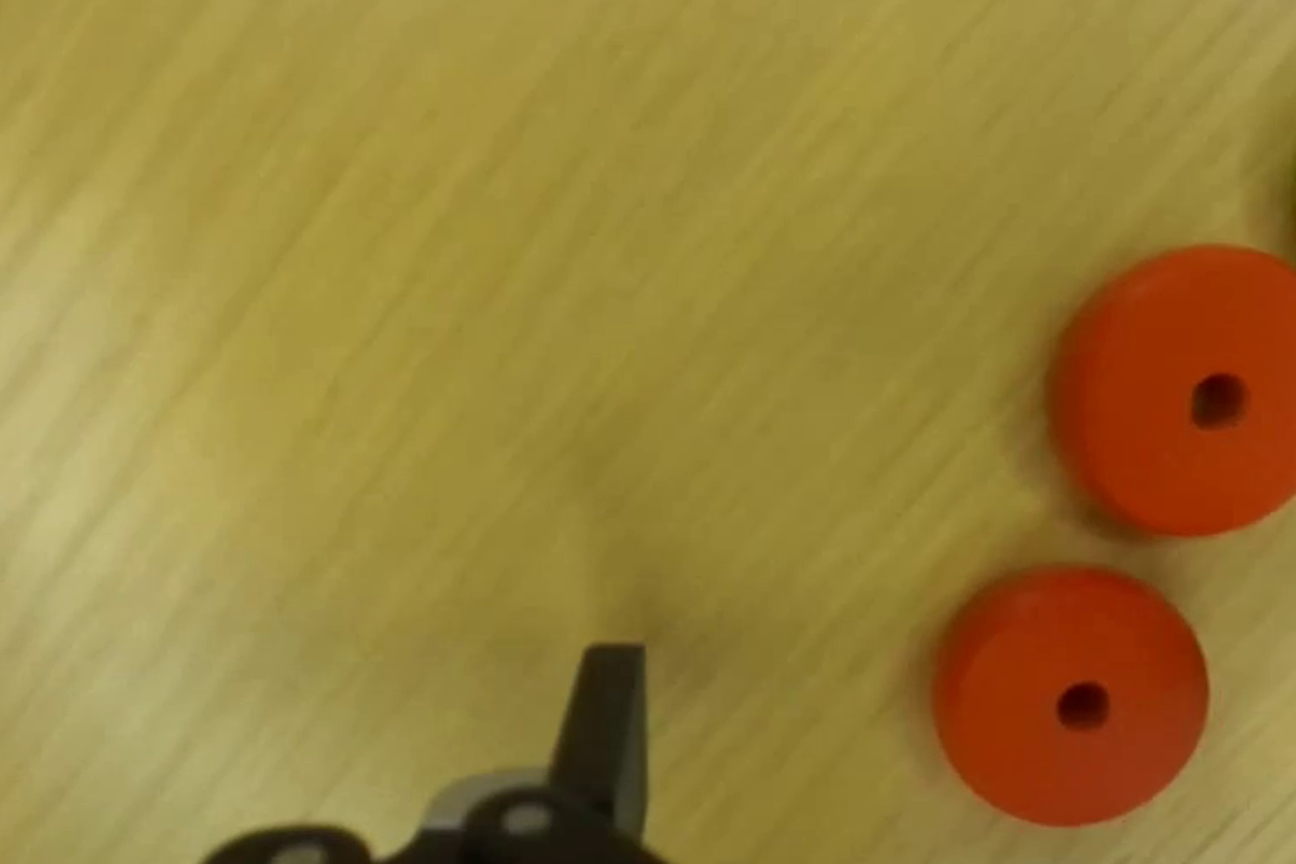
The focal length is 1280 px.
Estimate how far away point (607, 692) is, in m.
0.140
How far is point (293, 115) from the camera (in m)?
0.147
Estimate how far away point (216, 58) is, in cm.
14.4
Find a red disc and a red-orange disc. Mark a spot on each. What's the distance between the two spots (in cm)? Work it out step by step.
Red disc: pixel (1199, 384), depth ~ 16.4 cm
Red-orange disc: pixel (1073, 676), depth ~ 16.8 cm
Difference in the image plane ~ 4.1 cm
Depth difference = 16.8 - 16.4 = 0.4 cm
Straight-line distance = sqrt(difference in the image plane**2 + depth difference**2) = sqrt(4.1**2 + 0.4**2) = 4.1 cm
